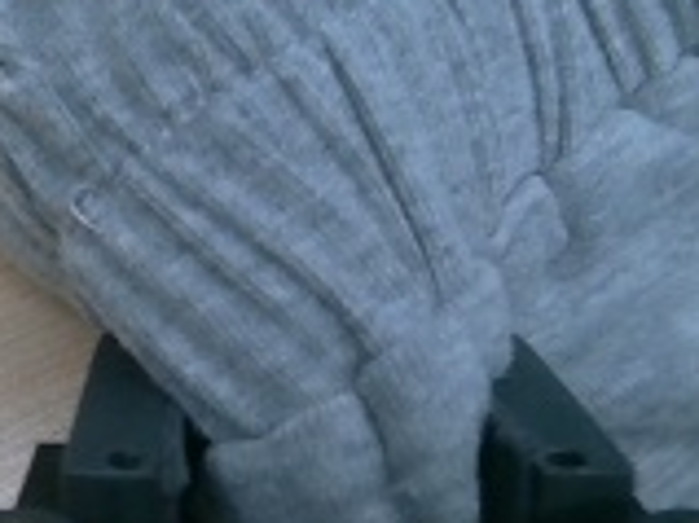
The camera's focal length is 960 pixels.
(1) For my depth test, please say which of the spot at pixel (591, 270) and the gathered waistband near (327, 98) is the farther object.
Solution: the spot at pixel (591, 270)
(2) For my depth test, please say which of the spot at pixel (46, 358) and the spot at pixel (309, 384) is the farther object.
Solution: the spot at pixel (46, 358)
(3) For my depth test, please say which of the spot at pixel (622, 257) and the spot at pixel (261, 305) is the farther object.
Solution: the spot at pixel (622, 257)
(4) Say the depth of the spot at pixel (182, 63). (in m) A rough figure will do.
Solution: approx. 0.09 metres
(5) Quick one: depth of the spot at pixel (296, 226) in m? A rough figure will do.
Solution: approx. 0.09 metres
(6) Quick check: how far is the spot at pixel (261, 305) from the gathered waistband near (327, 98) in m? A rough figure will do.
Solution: approx. 0.02 metres
